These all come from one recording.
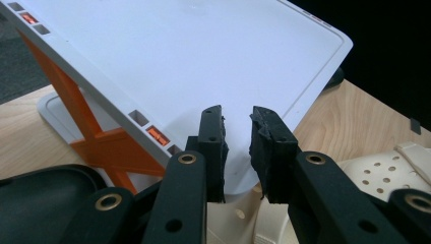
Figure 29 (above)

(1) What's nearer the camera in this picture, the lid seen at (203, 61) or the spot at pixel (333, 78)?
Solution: the lid seen at (203, 61)
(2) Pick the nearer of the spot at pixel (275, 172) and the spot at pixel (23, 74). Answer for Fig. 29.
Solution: the spot at pixel (275, 172)
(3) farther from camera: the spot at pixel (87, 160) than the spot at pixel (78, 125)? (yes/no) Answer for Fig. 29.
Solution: yes
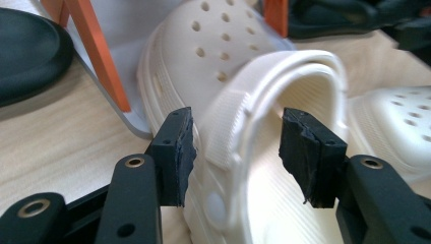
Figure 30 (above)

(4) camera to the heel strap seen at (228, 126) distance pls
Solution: around 10.4cm
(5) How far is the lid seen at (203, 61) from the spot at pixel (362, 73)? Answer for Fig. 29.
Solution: around 67.5cm
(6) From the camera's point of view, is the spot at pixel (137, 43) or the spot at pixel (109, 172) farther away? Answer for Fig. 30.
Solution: the spot at pixel (137, 43)
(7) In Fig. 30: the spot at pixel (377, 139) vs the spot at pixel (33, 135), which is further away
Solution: the spot at pixel (377, 139)
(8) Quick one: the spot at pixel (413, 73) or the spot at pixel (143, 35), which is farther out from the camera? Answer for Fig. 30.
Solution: the spot at pixel (413, 73)
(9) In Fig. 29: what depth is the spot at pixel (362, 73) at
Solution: around 65.1cm
